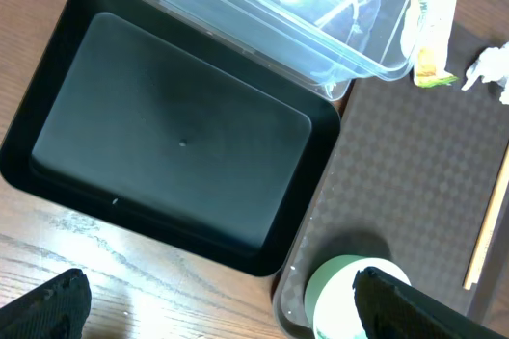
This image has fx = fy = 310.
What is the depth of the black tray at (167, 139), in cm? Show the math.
Actual size ≈ 28.8 cm
Edges: (35, 75), (311, 194)
Apparent size = √((311 - 35)² + (194 - 75)²) = 301 px
Distance = focal length × actual size / apparent size = 310 × 28.8 / 301 = 29.7 cm
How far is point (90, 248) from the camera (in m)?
0.307
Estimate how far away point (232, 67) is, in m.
0.321
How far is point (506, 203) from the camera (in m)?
0.415
